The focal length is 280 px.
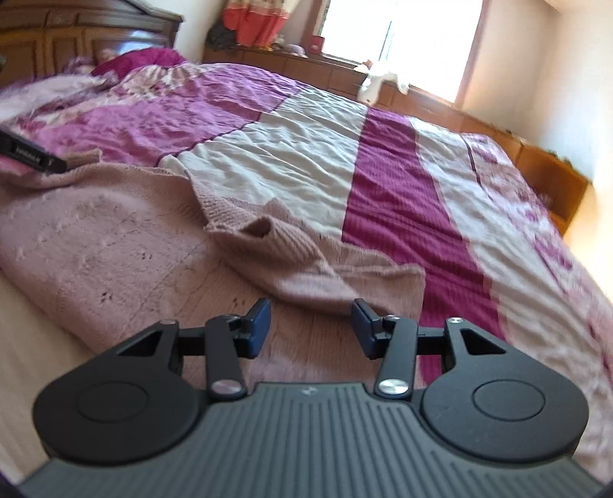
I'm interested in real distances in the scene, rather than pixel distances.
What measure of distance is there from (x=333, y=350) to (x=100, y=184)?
0.313 m

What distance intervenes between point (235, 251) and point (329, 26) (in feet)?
9.344

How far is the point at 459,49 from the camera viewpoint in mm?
1992

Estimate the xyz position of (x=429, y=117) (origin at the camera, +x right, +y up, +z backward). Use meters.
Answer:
(0.936, 0.931, -1.972)

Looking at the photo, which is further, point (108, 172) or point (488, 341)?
point (108, 172)

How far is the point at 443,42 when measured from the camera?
2.015m

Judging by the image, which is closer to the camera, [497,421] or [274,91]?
[497,421]

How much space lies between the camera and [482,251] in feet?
1.182

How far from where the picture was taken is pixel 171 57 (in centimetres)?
113.7

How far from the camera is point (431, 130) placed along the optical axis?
0.952m

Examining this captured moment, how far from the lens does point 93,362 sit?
5.3 cm

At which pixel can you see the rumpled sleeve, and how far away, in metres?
(276, 236), 0.199 metres

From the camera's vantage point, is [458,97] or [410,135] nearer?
[410,135]

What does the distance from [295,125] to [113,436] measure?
0.731 metres

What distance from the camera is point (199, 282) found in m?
0.183

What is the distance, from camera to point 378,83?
73.61 inches

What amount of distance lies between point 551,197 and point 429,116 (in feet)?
3.826

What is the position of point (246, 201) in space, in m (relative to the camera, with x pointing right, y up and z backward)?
(-0.076, 0.041, -0.334)
